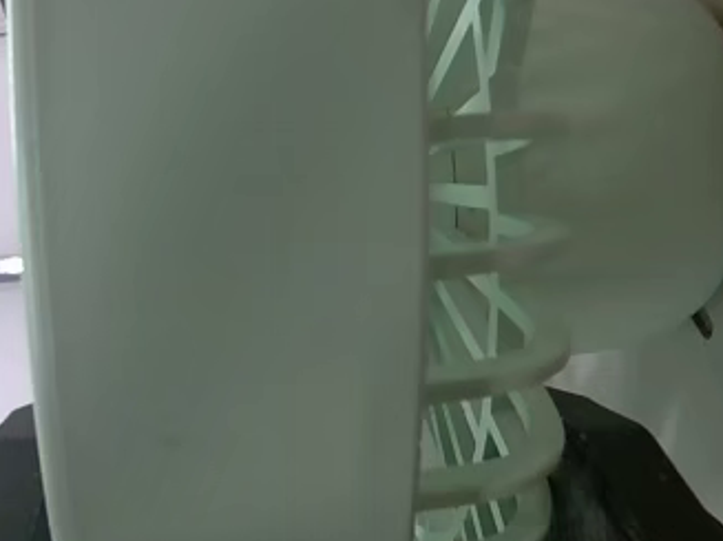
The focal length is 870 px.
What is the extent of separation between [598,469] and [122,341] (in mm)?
40

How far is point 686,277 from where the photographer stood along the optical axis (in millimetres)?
114

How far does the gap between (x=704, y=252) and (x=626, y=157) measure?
1.8 cm

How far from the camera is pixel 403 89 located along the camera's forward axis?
58 millimetres

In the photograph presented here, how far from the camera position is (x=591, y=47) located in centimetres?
10.8

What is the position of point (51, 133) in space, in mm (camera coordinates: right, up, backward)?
(-20, 9, -54)

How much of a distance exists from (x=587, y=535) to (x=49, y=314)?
0.046 m

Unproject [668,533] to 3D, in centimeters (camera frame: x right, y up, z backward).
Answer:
(2.3, -2.0, -6.6)

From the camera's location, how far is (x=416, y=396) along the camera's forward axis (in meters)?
0.059

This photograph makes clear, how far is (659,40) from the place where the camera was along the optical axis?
0.115m

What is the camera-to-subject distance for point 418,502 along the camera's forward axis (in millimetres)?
67

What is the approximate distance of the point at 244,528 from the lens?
0.192 feet

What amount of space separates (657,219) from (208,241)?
0.069 metres

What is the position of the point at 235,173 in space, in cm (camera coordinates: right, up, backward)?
(-0.8, 0.6, -5.7)

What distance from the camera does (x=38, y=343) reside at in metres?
0.055

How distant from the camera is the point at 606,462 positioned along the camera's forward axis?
73 millimetres

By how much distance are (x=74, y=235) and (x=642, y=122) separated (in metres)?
0.074
